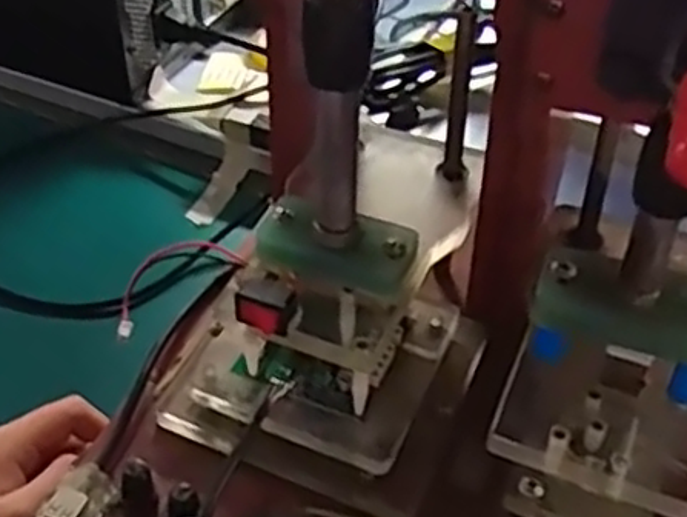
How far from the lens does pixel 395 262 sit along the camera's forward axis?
36.0 centimetres

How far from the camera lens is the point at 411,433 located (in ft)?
1.25

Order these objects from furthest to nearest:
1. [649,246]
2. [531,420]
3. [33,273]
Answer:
[33,273] → [531,420] → [649,246]

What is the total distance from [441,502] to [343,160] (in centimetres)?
13.6

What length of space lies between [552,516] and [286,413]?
0.336 ft

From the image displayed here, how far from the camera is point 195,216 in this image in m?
0.60

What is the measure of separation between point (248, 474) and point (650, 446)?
147 millimetres

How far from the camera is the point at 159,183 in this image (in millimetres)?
621

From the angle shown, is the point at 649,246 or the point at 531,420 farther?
the point at 531,420

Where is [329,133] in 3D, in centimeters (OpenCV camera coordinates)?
(-0.5, -4.5, 32.8)

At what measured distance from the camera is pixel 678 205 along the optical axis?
29.8cm

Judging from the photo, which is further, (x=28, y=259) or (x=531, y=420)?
(x=28, y=259)

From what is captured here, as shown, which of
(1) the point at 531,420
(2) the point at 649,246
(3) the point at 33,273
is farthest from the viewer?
(3) the point at 33,273

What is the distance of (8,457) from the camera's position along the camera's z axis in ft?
1.27

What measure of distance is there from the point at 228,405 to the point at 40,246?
0.26m

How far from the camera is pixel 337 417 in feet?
1.22

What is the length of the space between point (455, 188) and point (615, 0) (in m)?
0.14

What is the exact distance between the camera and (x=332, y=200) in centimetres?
35.0

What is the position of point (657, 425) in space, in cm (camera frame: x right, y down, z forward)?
(11.0, 5.9, 35.3)

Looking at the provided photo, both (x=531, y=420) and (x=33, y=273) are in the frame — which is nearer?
(x=531, y=420)

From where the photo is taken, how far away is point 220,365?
0.38 meters

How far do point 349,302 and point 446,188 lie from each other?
3.24 inches

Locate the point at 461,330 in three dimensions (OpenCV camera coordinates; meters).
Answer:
(0.051, 0.031, 0.419)
